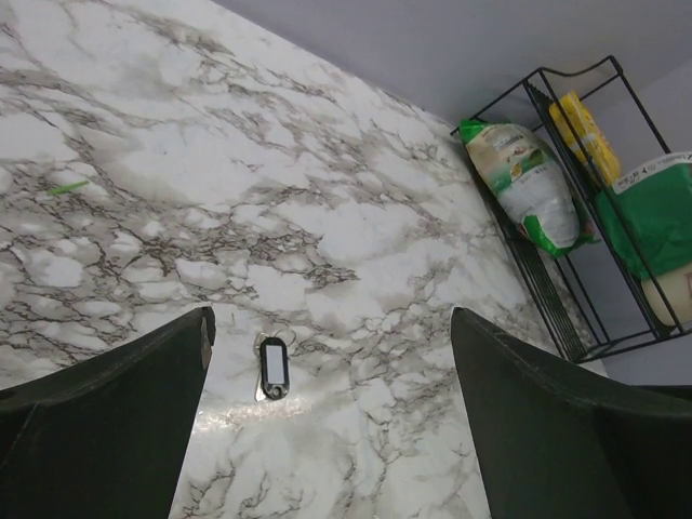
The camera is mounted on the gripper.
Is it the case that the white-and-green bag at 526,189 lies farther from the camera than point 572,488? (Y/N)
Y
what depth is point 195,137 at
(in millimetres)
About 377 millimetres
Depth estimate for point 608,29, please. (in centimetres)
About 63.5 centimetres
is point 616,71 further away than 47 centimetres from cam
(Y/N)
Y
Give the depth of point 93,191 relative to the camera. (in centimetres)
About 29.7 centimetres
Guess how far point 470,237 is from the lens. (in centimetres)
About 62.8 centimetres
